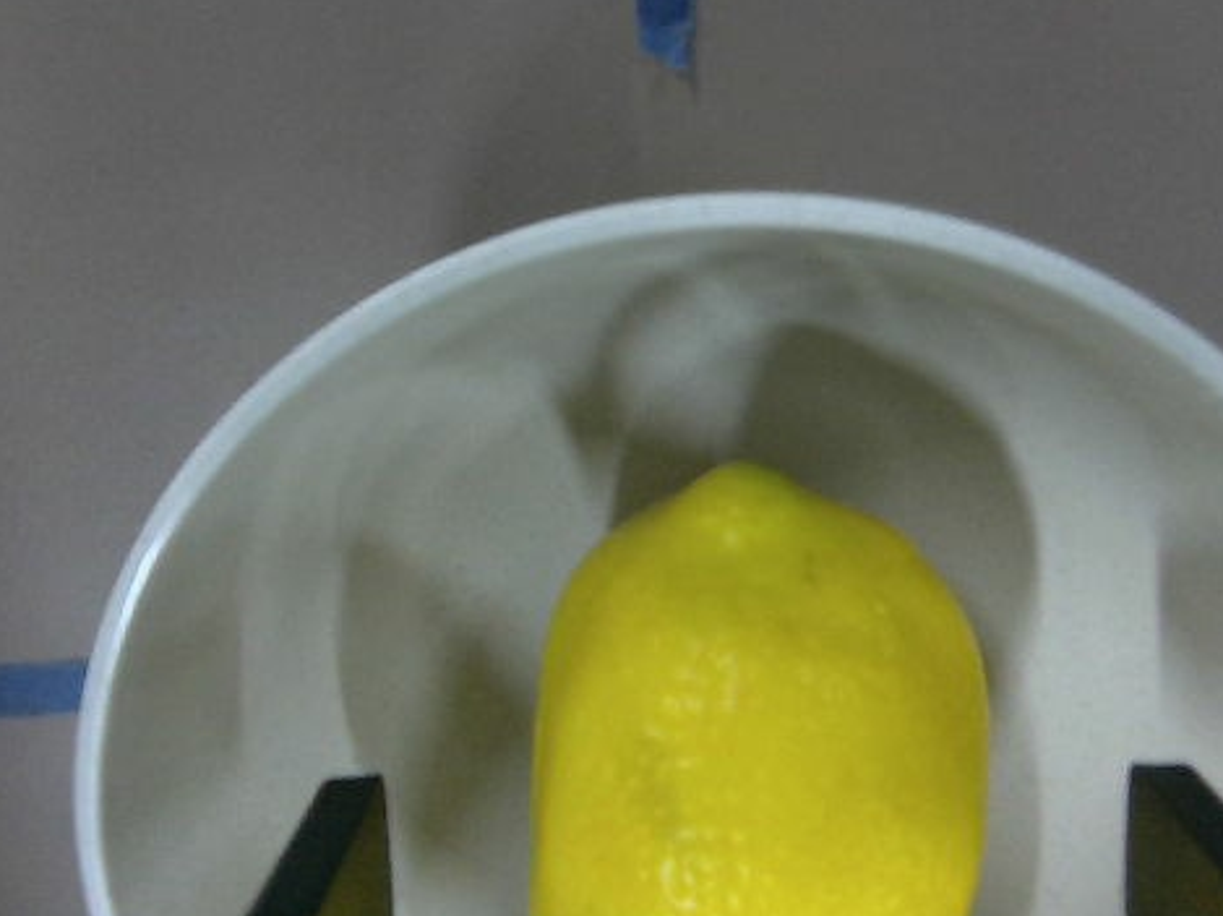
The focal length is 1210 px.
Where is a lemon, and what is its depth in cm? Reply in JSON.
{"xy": [762, 752], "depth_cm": 14.5}
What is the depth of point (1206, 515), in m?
0.168
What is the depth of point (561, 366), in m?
0.196
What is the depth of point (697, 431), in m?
0.198
